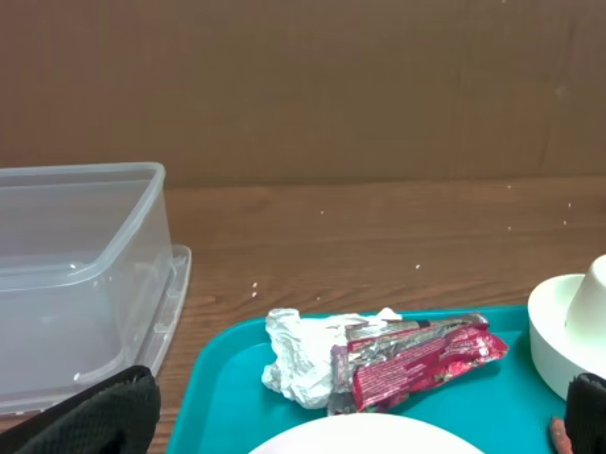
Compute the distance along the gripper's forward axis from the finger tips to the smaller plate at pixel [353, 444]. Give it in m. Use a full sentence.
Depth-wise, along the approach, the smaller plate at pixel [353, 444] lies in front of the fingers by 0.095 m.
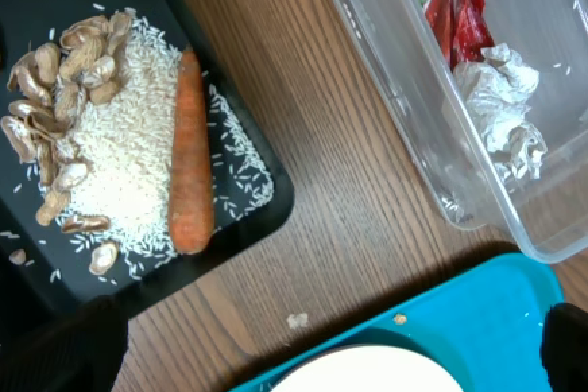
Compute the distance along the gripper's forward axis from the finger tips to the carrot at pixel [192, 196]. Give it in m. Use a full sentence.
Depth-wise, along the approach, the carrot at pixel [192, 196] lies in front of the fingers by 0.159 m.
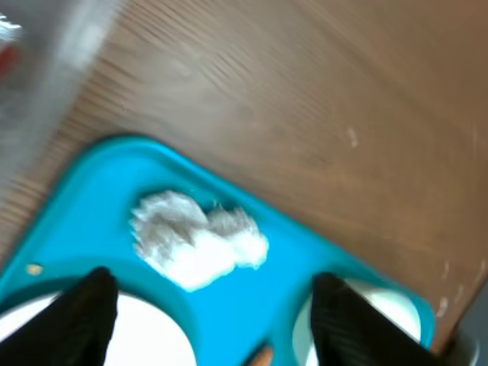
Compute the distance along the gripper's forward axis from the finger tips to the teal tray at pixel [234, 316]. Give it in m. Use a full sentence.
Depth-wise, along the approach, the teal tray at pixel [234, 316] lies in front of the fingers by 0.180 m.
